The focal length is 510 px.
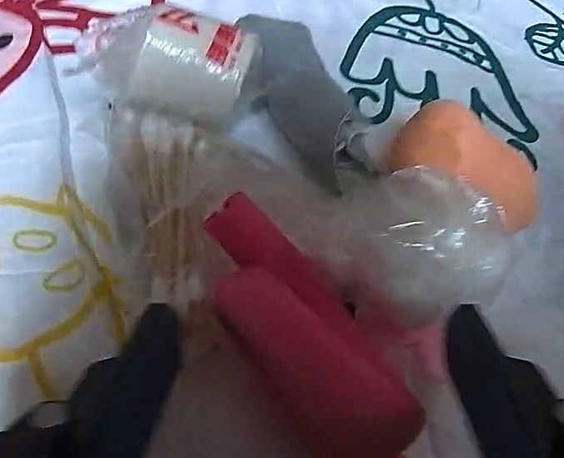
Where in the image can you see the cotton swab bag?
(168,213)

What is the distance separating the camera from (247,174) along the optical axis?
0.158m

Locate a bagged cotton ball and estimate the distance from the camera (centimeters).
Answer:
[430, 250], 12.1 centimeters

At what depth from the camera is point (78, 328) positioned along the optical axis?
0.137 metres

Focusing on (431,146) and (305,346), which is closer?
(305,346)

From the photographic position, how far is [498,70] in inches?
9.66

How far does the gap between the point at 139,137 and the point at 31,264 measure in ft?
0.177

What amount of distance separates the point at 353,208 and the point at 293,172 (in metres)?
0.052

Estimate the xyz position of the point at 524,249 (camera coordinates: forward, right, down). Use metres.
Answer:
(0.176, 0.090, 0.009)

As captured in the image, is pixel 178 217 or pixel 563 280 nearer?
pixel 178 217

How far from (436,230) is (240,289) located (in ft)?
0.161

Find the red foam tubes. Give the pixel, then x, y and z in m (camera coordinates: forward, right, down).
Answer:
(314, 342), at (0.112, 0.007, 0.025)

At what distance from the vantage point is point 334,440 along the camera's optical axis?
0.359 feet

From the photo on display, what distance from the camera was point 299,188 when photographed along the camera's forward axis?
0.555 ft

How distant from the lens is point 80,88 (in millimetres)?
191

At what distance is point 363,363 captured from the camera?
112 mm

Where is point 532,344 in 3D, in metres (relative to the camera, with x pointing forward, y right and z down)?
(0.154, 0.082, 0.040)

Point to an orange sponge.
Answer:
(468, 167)

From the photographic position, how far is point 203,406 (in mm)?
131

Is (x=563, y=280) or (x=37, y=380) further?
(x=563, y=280)
